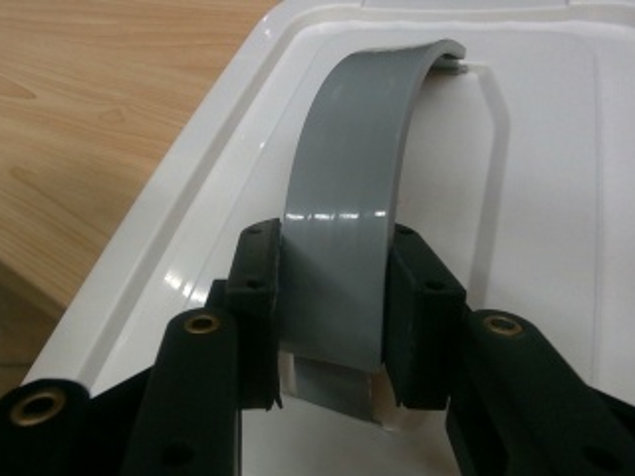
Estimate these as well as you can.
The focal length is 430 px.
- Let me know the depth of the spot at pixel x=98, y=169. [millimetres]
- 236 mm.
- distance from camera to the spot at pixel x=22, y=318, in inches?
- 7.7 in.
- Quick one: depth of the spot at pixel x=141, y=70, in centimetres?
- 27.2 cm.
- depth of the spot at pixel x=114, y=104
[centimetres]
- 26.1 cm.
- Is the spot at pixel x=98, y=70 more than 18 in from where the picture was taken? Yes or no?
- No.
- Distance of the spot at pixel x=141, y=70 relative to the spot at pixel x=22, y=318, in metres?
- 0.169 m.
